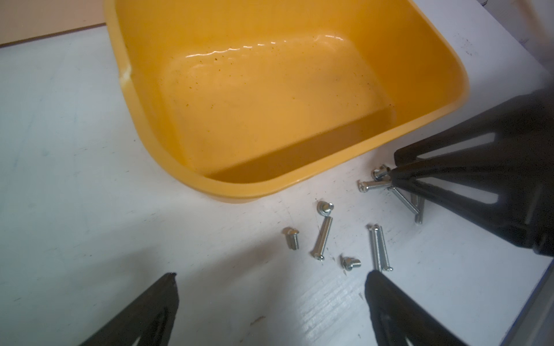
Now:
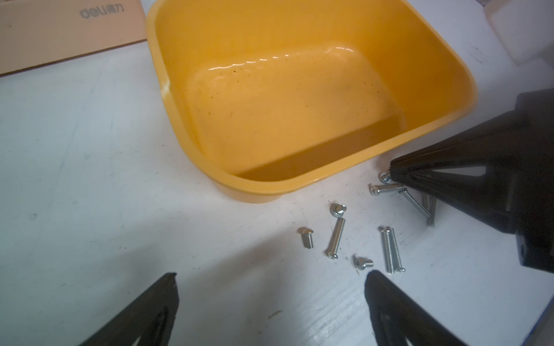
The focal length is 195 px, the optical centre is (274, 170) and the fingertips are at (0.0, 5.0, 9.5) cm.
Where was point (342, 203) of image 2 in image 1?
[330, 202]
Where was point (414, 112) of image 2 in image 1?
[405, 105]
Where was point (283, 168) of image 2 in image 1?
[268, 165]
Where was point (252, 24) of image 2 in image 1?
[234, 7]
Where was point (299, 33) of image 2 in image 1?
[286, 19]
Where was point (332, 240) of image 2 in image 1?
[319, 240]
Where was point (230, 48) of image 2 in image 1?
[210, 34]
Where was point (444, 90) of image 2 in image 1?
[436, 82]
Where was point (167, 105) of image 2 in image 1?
[127, 96]
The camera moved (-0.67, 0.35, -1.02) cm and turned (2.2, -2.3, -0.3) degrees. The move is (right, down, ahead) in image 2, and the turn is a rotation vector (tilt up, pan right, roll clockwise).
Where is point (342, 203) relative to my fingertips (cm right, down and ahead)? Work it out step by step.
Same point in image 1: (330, 202)
Lens distortion: small
Corrected for the turn = (330, 202) rotated by (-2.2, 2.3, 0.3) degrees = (339, 211)
Shift in y = 211 - 203 = 8 px, too small to triangulate
Depth by eye: about 17.3 cm
Right of the camera = (x - centre x) * depth / focal length = (342 - 274) * 17.3 / 195 = 6.0 cm
Down from the camera = (y - centre y) * depth / focal length = (203 - 170) * 17.3 / 195 = 2.9 cm
Offset = (right, down, depth) - fingertips = (6.0, 2.9, 17.3) - (0.0, 5.0, 9.5) = (6.0, -2.1, 7.8) cm
Between the fingers? no
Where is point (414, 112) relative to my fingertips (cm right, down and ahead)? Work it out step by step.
Same point in image 1: (405, 105)
Lens distortion: small
Corrected for the turn = (405, 105) rotated by (-2.2, 2.3, 0.3) degrees = (415, 112)
Shift in x = 415 - 414 = 1 px, too small to triangulate
Depth by eye: about 21.1 cm
Right of the camera: about 15.3 cm
Down from the camera: about -5.9 cm
Offset = (right, down, depth) - fingertips = (15.3, -5.9, 21.1) - (0.0, 5.0, 9.5) = (15.3, -10.9, 11.6) cm
Between the fingers? no
